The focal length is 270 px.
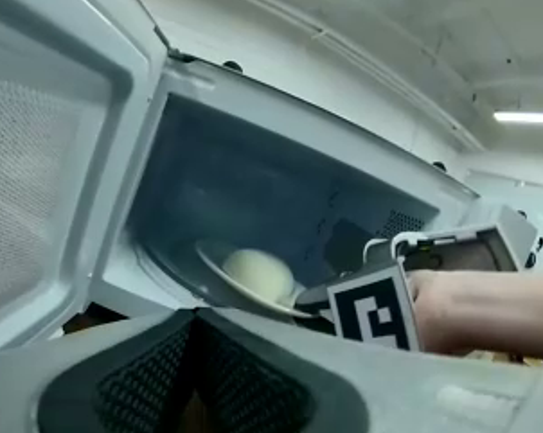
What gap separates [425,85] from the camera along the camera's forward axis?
3.601 m

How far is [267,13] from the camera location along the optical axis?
294.4 centimetres

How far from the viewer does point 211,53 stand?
114.24 inches

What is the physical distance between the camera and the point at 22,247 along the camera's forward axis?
107 mm

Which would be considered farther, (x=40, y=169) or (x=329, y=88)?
(x=329, y=88)

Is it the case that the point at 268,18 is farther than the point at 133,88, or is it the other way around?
the point at 268,18

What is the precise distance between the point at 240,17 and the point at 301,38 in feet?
2.796

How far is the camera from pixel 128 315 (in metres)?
0.228

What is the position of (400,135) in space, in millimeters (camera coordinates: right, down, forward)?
(1984, -1160, 4003)

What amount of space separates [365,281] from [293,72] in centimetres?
366.1

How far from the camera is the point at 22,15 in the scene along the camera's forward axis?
1.94 inches

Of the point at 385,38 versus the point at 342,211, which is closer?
the point at 342,211

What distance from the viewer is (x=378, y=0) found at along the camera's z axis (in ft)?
9.418

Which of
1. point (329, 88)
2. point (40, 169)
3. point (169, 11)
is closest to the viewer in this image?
point (40, 169)

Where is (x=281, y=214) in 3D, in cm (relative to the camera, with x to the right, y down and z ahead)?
(1.8, -0.3, 50.3)

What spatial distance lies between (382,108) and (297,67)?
1437mm

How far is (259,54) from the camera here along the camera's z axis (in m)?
3.083

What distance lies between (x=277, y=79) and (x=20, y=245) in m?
3.604

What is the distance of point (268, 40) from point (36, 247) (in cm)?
370.4

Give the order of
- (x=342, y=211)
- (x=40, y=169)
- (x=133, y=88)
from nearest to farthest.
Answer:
(x=40, y=169)
(x=133, y=88)
(x=342, y=211)

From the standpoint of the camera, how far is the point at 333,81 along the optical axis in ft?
11.413

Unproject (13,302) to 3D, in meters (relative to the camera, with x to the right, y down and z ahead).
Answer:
(-0.148, 0.059, 0.115)

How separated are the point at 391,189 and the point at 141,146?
0.741 feet
